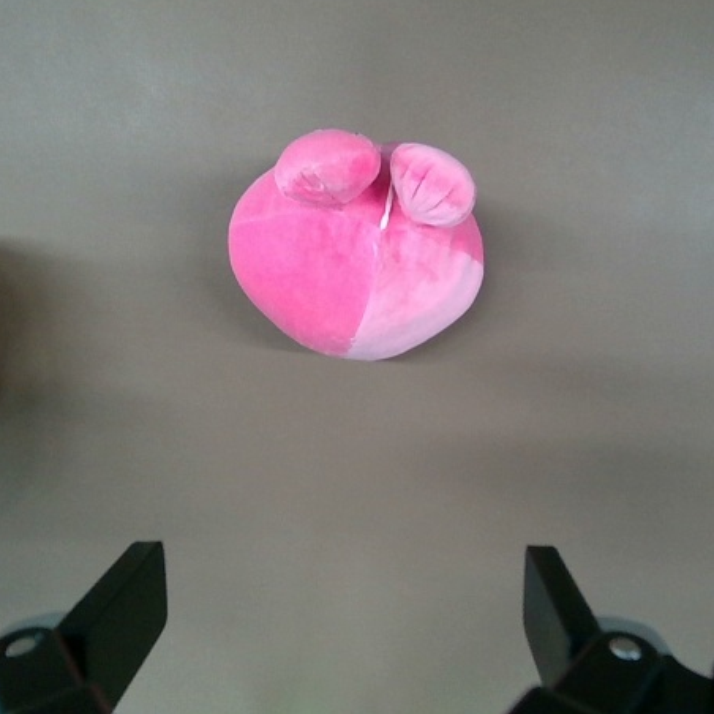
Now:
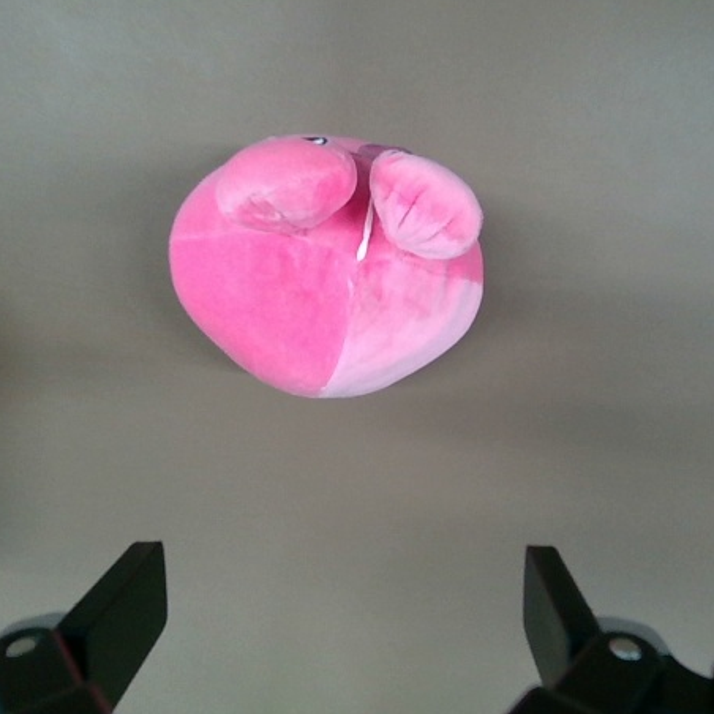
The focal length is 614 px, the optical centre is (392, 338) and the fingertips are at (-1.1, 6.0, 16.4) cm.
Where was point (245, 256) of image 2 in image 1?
[293, 229]
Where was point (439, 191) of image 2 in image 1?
[443, 168]
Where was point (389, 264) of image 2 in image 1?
[405, 233]
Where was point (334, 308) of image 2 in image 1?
[362, 267]
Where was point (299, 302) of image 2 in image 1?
[334, 264]
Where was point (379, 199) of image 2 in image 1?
[397, 178]
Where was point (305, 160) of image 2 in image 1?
[343, 143]
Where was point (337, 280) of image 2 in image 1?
[364, 244]
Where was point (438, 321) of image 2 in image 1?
[445, 286]
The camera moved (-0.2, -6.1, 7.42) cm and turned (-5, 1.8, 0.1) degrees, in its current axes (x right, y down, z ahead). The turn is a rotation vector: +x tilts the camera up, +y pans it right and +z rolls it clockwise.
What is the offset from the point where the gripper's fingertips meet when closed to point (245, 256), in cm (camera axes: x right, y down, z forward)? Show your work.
In image 1: (293, 229)
Lens distortion: small
Corrected for the turn = (293, 229) rotated by (5, -1.8, -0.1) degrees = (271, 172)
Parallax in y = 172 - 256 = -84 px
Pixels from centre = 172 - 338 = -166 px
Depth = (focal length * move down - pixels from centre * move ahead) / parallax = (614 * (-6.1) - (-166) * 7.42) / (-84) = (-3745.4 - (-1231.72)) / (-84) = -2513.68 / (-84) = 29.9 cm
Right of the camera = (x - centre x) * depth / focal length = (245 - 392) * 29.9 / 614 = -7.2 cm
Down from the camera = (y - centre y) * depth / focal length = (256 - 338) * 29.9 / 614 = -4.0 cm
Offset = (right, down, depth) - fingertips = (-7.2, -4.0, 29.9) - (-1.1, 6.0, 16.4) = (-6.1, -10.0, 13.5) cm
Between the fingers? no
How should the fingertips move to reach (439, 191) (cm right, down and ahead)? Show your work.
In image 1: (443, 168)
Lens distortion: small
Corrected for the turn = (443, 168) rotated by (5, -1.8, -0.1) degrees = (424, 109)
Parallax in y = 109 - 191 = -82 px
Pixels from centre = 109 - 338 = -229 px
Depth = (focal length * move down - pixels from centre * move ahead) / parallax = (614 * (-6.1) - (-229) * 7.42) / (-82) = (-3745.4 - (-1699.18)) / (-82) = -2046.22 / (-82) = 25.0 cm
Right of the camera = (x - centre x) * depth / focal length = (439 - 392) * 25.0 / 614 = 1.9 cm
Down from the camera = (y - centre y) * depth / focal length = (191 - 338) * 25.0 / 614 = -6.0 cm
Offset = (right, down, depth) - fingertips = (1.9, -6.0, 25.0) - (-1.1, 6.0, 16.4) = (3.0, -12.0, 8.6) cm
Between the fingers? no
